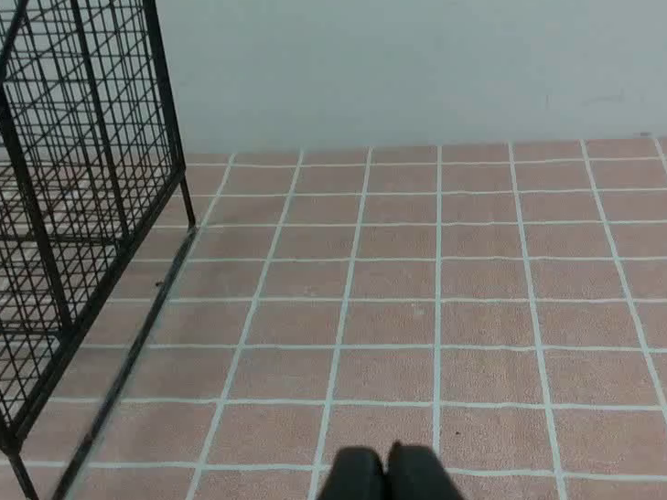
### Give me the range from the camera to the spot at pixel (26,367). [metres] Digits only.
0.405

### Please compute the straight-line distance between the spot at pixel (281,409) and the spot at pixel (194,274). [metres] Digits only.
0.136

### Can you tell how far the spot at pixel (89,383) is from the camera? [metres] Digits only.
0.413

### What's the distance to the spot at pixel (194,274) from the camera position? [metres] Digits only.
0.496

### what is distance between the spot at pixel (89,383) and the spot at pixel (26,367)
[metres] Digits only.
0.030

### Please report the distance between the lens and the spot at pixel (481,189). [metres] Digits only.
0.561

### Give me the direct distance from the spot at pixel (489,350) to the spot at pixel (481,189). [metres] Digits only.
0.174

### does the camera sit more than 0.93 metres from the spot at pixel (489,350)
no

